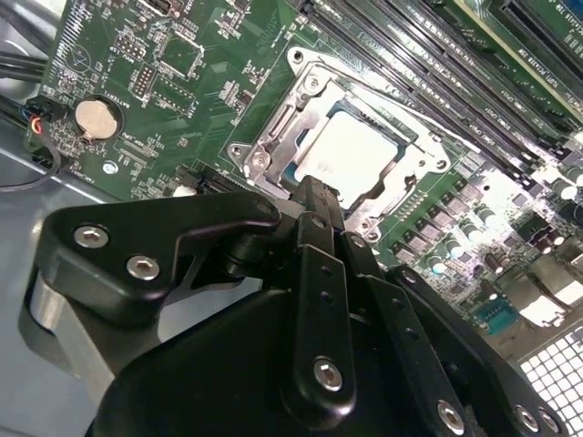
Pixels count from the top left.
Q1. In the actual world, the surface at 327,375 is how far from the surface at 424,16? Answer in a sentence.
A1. A straight line from the surface at 327,375 to the surface at 424,16 would be 15.8 cm long.

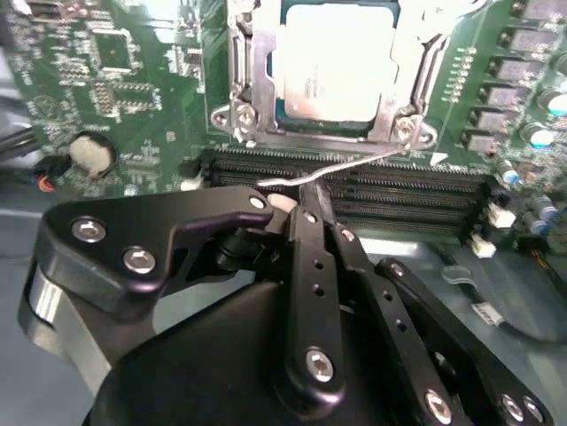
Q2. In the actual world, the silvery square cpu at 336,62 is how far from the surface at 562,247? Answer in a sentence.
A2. A straight line from the silvery square cpu at 336,62 to the surface at 562,247 would be 16.7 cm long.

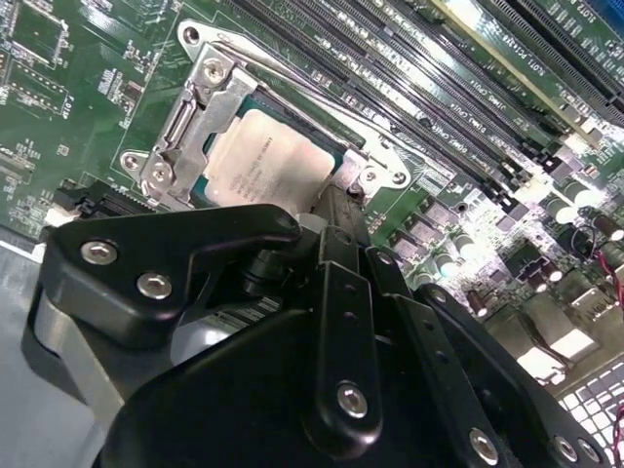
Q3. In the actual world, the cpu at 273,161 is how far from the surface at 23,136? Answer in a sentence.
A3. A straight line from the cpu at 273,161 to the surface at 23,136 would be 10.2 cm long.

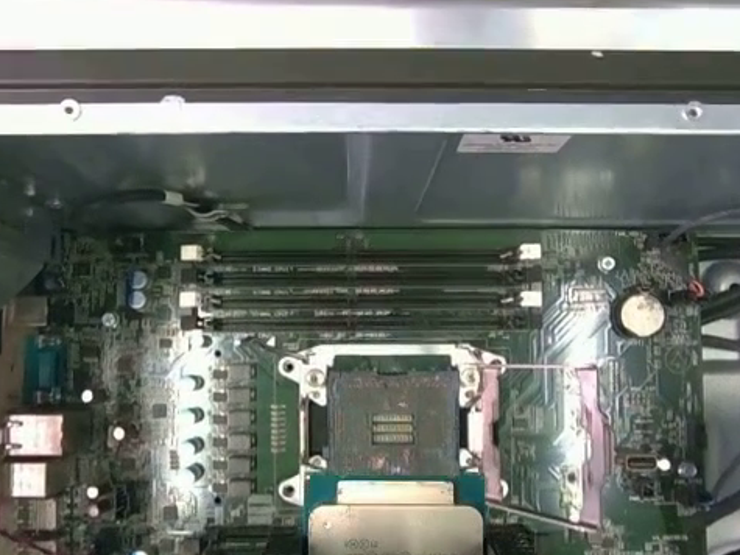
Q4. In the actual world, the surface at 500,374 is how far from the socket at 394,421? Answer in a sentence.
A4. A straight line from the surface at 500,374 to the socket at 394,421 would be 5.3 cm long.

